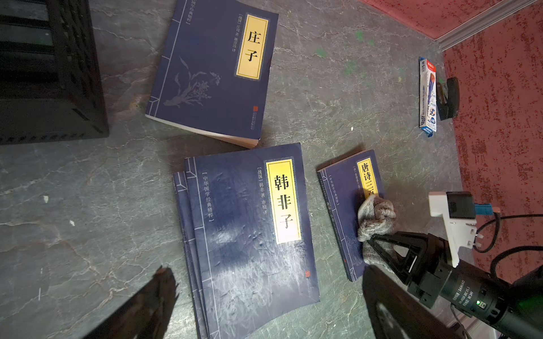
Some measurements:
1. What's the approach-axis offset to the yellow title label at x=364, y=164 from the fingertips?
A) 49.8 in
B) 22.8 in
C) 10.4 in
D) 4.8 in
C
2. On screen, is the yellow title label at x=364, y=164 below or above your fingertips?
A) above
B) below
A
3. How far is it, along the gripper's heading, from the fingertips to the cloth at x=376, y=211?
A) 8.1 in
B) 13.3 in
A
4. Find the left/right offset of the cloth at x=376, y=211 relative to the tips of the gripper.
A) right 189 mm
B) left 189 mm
A
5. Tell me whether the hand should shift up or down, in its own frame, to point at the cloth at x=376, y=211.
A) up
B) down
B
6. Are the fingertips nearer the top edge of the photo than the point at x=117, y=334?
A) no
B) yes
B
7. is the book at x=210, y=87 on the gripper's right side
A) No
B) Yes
A
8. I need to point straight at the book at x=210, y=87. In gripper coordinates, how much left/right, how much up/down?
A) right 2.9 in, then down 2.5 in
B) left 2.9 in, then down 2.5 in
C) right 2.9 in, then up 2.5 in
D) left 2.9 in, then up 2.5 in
D
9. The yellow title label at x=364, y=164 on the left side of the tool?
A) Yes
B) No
B
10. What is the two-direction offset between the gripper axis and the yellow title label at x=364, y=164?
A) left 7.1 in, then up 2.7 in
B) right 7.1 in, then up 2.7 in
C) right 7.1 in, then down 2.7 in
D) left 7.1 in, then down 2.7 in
C
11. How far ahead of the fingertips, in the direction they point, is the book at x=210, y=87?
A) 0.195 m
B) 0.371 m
A
